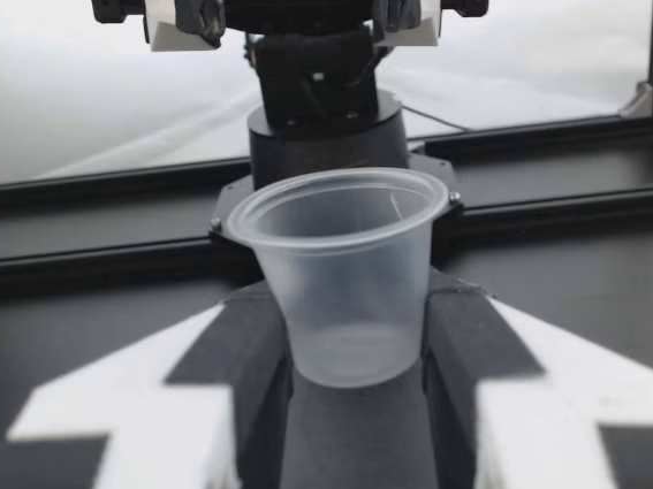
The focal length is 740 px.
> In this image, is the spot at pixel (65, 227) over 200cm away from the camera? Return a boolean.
False
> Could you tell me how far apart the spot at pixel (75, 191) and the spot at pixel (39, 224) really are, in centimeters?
6.2cm.
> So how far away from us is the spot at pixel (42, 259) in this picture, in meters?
0.585m.
